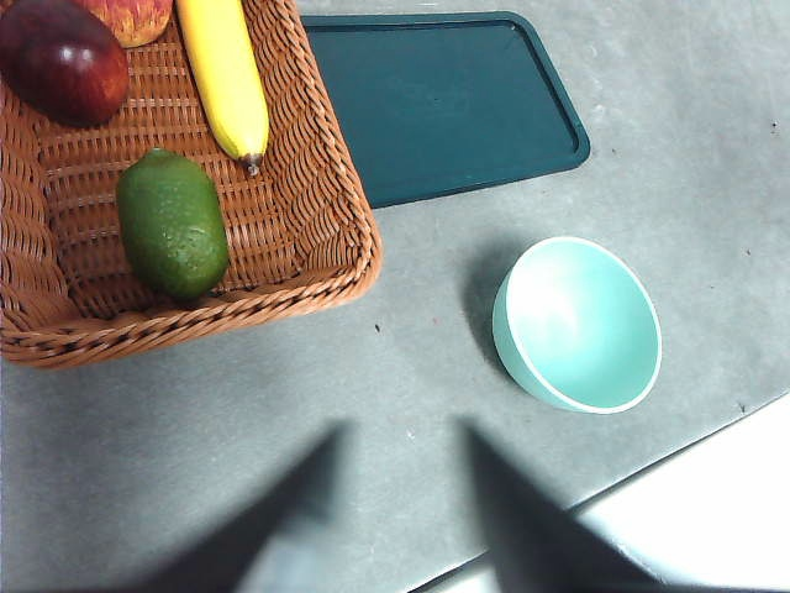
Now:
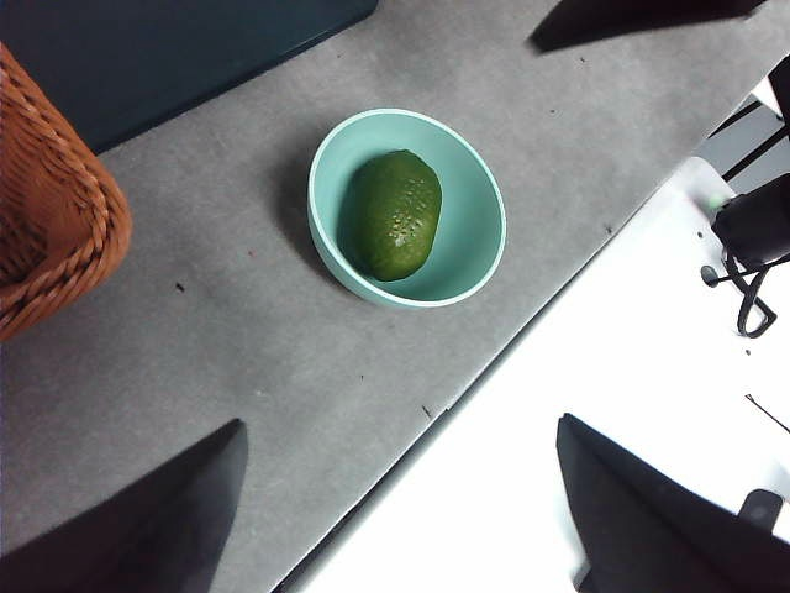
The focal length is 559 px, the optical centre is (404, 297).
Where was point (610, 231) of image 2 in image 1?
[743, 410]
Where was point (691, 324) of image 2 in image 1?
out of view
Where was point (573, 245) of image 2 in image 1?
[706, 410]
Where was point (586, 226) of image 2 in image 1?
[722, 398]
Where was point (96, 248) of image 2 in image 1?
[355, 278]
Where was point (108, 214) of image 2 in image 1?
[369, 255]
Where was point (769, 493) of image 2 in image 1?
out of view
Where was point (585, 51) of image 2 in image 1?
[752, 245]
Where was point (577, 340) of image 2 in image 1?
[691, 499]
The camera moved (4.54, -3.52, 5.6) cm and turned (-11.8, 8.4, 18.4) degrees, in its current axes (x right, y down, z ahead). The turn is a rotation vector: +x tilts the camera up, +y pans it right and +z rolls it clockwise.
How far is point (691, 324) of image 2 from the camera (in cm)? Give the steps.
Same point in image 1: out of view, so can't triangulate
Depth by eye ~ 44.8 cm
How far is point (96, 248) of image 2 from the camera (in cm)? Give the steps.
Same point in image 1: (355, 278)
Lens distortion: small
Without the rotation = (355, 278) rotated by (11.8, -8.4, -18.4) degrees = (247, 191)
Disparity in x = 247 - 96 = 151 px
Pixels from centre = 247 - 404 = -157 px
Depth = (focal length * move right - pixels from centre * move ahead) / disparity = (559 * 4.54 - (-157) * 5.6) / 151 = (2537.86 - (-879.2)) / 151 = 3417.06 / 151 = 22.6 cm
